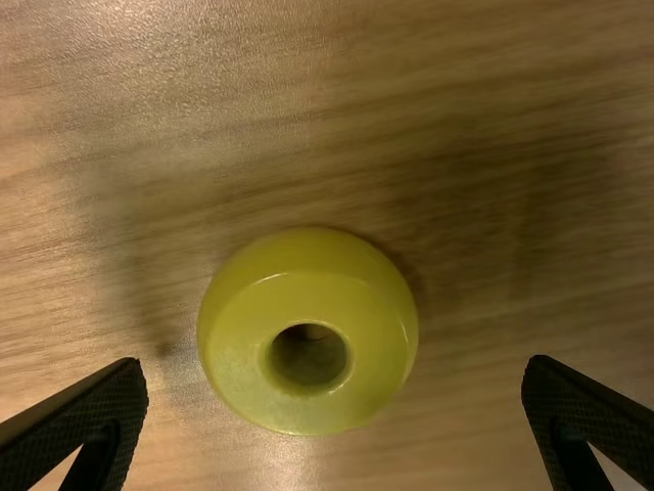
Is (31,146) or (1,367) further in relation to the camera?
(1,367)

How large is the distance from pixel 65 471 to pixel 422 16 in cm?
9.8

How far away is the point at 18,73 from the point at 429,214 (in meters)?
0.09

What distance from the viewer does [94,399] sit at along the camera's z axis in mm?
69

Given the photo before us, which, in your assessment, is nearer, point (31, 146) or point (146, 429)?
point (31, 146)

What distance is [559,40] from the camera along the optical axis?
79 millimetres

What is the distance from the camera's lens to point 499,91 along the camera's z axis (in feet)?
0.27

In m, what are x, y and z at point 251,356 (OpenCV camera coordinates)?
(-0.016, 0.023, 0.081)

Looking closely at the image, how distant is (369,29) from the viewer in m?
0.08

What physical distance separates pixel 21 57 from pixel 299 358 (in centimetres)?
8.3

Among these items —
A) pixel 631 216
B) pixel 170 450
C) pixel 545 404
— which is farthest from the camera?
pixel 170 450

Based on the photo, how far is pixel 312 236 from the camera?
8.4cm

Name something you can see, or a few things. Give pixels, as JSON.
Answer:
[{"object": "yellow ring", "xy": [246, 348]}]

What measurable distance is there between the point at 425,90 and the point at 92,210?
3.00 inches

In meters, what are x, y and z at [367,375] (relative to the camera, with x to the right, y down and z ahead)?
(0.008, 0.028, 0.085)

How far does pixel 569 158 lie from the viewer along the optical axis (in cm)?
8.8

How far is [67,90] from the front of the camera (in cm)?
7.8

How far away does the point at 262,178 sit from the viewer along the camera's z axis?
87mm
